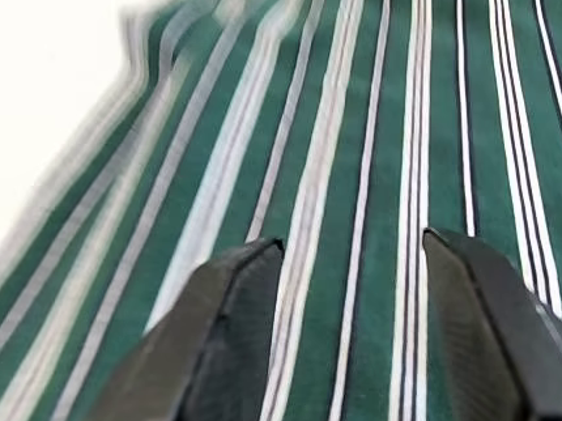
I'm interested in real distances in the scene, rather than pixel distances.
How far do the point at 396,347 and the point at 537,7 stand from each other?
0.248m

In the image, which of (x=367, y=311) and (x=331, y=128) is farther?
(x=331, y=128)

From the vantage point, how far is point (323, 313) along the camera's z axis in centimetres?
16.2

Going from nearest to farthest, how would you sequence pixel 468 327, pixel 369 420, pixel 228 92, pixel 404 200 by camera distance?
pixel 468 327
pixel 369 420
pixel 404 200
pixel 228 92

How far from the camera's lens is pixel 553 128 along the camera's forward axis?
7.52 inches

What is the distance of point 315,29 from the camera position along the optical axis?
297 millimetres

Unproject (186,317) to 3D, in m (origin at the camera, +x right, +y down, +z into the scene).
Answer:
(-0.015, 0.017, 0.065)

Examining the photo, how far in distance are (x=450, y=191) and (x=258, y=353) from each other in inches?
5.69

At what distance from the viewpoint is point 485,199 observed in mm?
178

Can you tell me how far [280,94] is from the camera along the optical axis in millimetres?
260

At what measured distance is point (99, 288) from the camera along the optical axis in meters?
0.199

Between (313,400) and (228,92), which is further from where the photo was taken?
(228,92)

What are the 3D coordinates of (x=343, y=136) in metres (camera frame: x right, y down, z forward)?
(0.036, -0.042, 0.226)

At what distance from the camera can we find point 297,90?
25.8 centimetres

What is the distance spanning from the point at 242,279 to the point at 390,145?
16.3 cm

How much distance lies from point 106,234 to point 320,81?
157 millimetres

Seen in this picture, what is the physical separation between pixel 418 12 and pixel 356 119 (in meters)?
0.115

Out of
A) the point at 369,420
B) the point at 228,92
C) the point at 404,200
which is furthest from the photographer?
the point at 228,92

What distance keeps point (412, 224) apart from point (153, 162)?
0.502 feet

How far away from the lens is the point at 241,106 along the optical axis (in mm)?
260

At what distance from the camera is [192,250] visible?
0.201 m

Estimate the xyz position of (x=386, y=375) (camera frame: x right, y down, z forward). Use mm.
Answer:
(39, 61, 140)

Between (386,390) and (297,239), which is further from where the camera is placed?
(297,239)
